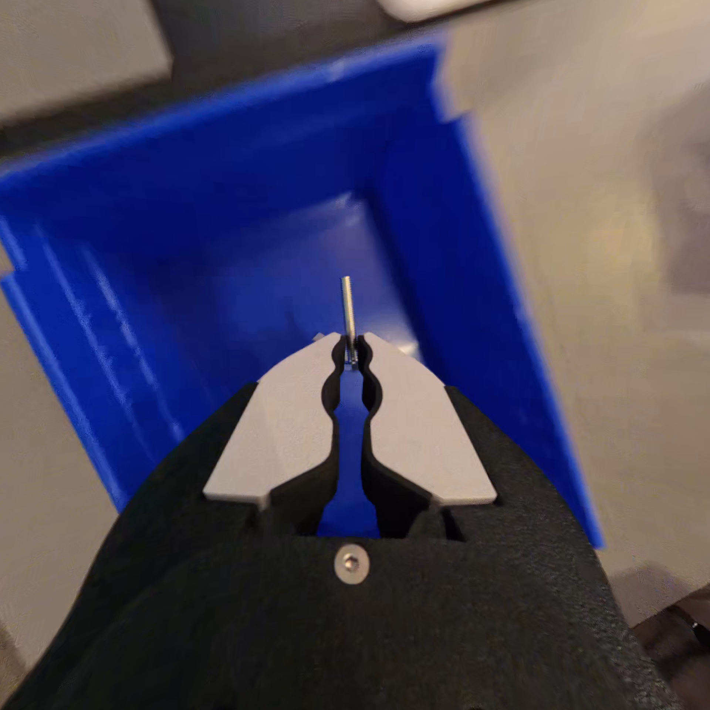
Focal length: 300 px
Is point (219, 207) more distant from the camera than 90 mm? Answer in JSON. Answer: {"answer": true}
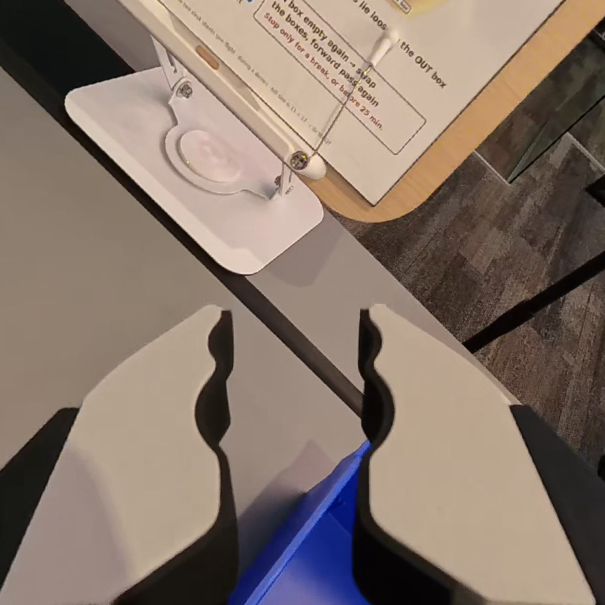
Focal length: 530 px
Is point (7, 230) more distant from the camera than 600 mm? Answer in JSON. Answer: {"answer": false}
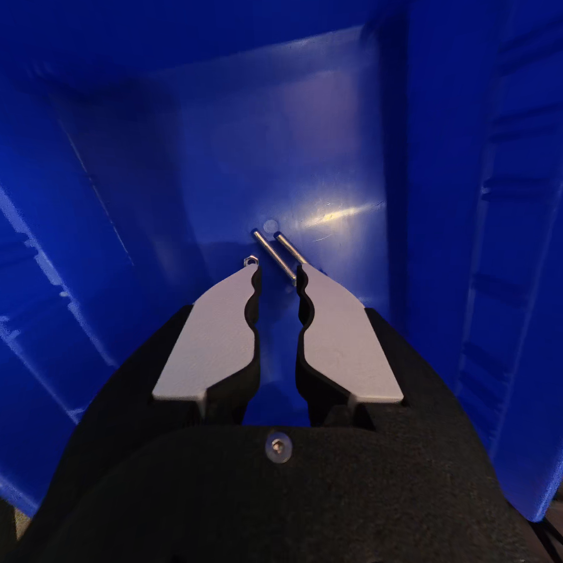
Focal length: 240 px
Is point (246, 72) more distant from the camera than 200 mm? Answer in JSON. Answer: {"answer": false}
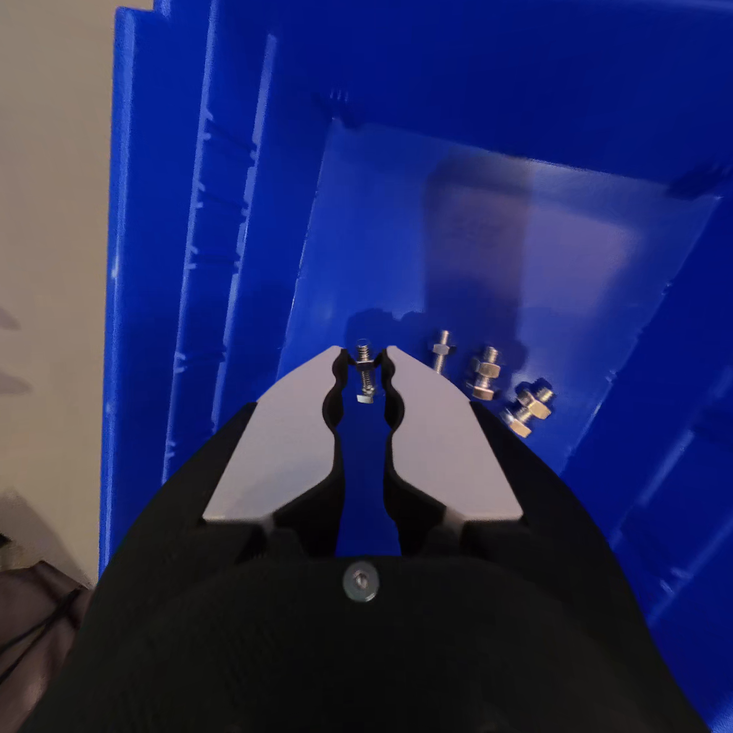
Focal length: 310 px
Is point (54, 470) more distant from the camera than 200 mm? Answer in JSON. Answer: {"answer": true}
